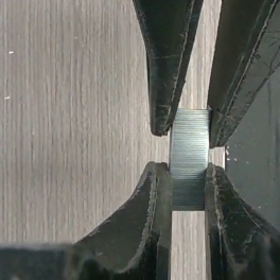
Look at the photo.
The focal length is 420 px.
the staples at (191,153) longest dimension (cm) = 3
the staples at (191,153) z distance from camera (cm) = 14
